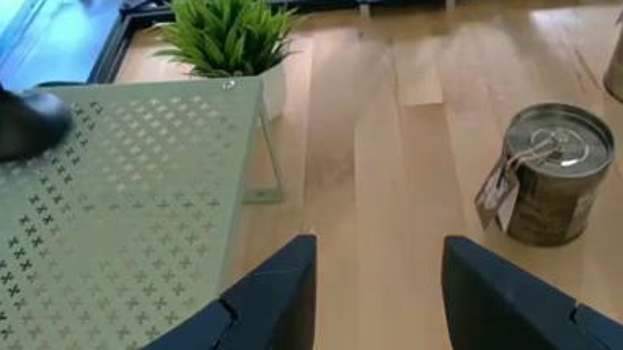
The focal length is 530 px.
How far left or right should I steer the arm to line up with the small green plant at (x=229, y=31)? Answer in cm. Count left as positive.
Answer:
9.9
In the tool frame, what's the up/down move from the current aim to the small green plant at (x=229, y=31)? Answer in cm. Count up as positive.
Answer:
0.9
The small green plant at (x=229, y=31) — how far ahead of the fingertips along the approach axis? Answer in cm.
Answer:
37.8
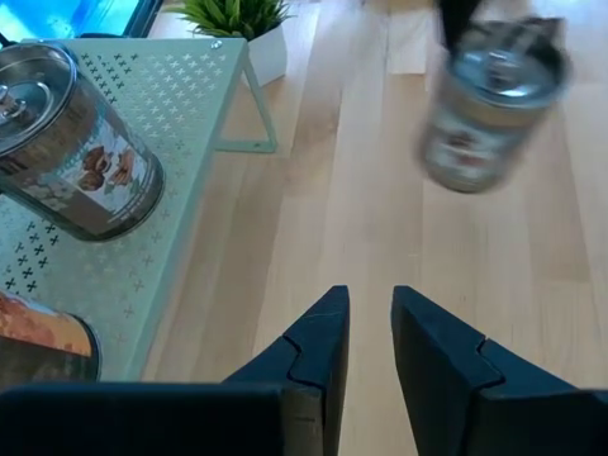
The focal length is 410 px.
How far left or right should I steer the arm to line up with the small green plant at (x=223, y=18)? Answer in cm. Positive means left.
Answer:
11.7
In the tool frame, what's the up/down move from the current aim to the small green plant at (x=223, y=18)? Answer in cm. Positive means up.
Answer:
11.7
The orange label at (x=18, y=318) — how far ahead of the fingertips along the approach axis? Answer in cm.
Answer:
5.8
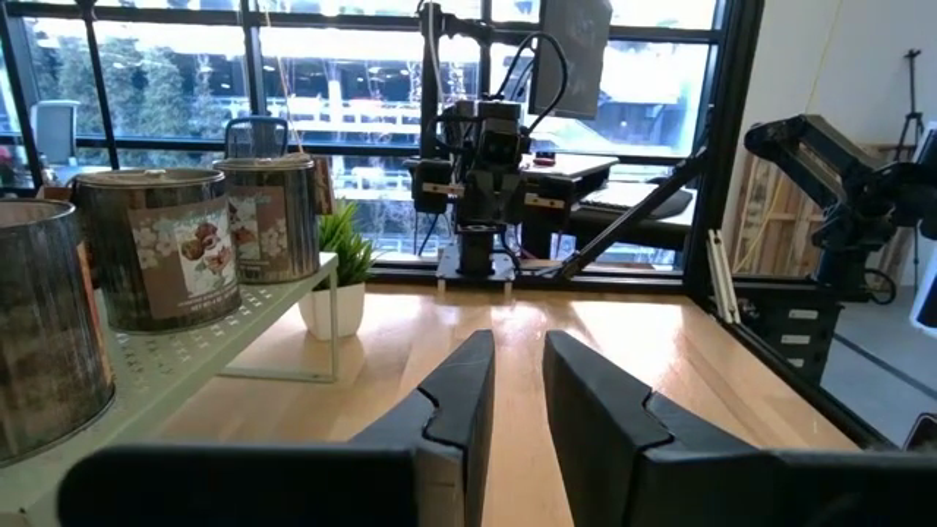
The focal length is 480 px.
How far left or right should I steer the arm to line up with the silver-lidded jar at (x=271, y=183)? Answer in cm. Positive means left.
Answer:
16.3
In the tool frame, what's the up/down move from the current aim to the metal-lidded jar at (x=56, y=379)? Answer in cm. Count up as positive.
Answer:
-4.8
The metal-lidded jar at (x=56, y=379) — how far ahead of the fingertips along the approach axis? Answer in cm.
Answer:
6.0
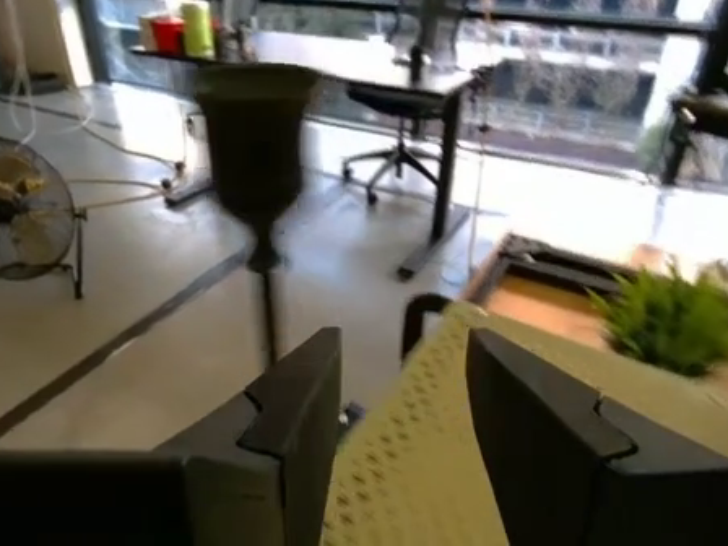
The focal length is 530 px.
How far left or right should I steer the arm to line up with the small green plant at (x=671, y=317)? Answer in cm. Positive means left.
Answer:
-25.8
The small green plant at (x=671, y=317) — how far ahead of the fingertips along the approach axis? Answer in cm.
Answer:
30.4
